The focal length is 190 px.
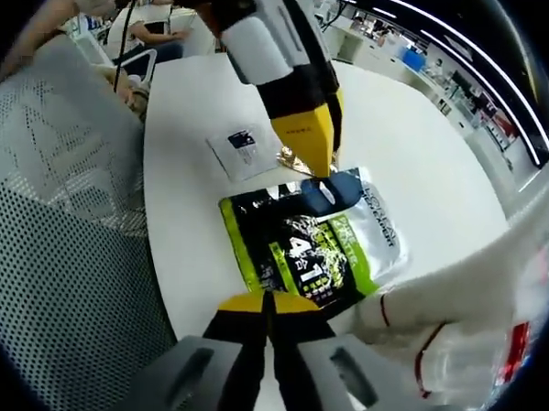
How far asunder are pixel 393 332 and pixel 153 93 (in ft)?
1.188

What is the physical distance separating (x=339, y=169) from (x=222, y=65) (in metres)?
0.286

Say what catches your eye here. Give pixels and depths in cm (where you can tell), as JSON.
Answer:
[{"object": "tall white tube", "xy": [454, 280]}, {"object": "green-and-black sachet", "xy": [298, 248], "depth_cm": 13.6}, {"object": "grey mesh chair", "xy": [50, 225]}, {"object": "silver-and-blue sachet", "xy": [373, 216], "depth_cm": 16.7}, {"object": "blue label", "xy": [241, 143], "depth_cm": 18.1}, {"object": "gold foil packet", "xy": [291, 158]}]

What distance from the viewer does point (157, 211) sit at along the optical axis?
13.1 centimetres

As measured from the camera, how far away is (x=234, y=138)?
0.183 meters

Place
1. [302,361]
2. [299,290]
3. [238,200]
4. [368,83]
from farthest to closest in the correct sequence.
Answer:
[368,83]
[238,200]
[299,290]
[302,361]

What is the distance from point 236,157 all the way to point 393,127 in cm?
29.3

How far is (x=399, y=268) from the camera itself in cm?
14.7

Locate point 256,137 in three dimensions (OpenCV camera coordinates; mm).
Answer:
(-18, -69, 189)

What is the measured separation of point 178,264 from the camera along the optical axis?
0.117 metres

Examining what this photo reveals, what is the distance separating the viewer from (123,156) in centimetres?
15.1

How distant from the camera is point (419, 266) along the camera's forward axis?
153mm

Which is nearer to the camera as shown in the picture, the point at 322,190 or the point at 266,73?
the point at 266,73

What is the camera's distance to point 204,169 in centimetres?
15.8

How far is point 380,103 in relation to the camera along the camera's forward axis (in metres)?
0.327

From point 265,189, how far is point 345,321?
0.405ft

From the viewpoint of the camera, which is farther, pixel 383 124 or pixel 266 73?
pixel 383 124

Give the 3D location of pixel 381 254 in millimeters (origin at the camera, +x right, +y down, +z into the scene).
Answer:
(95, 43, 149)
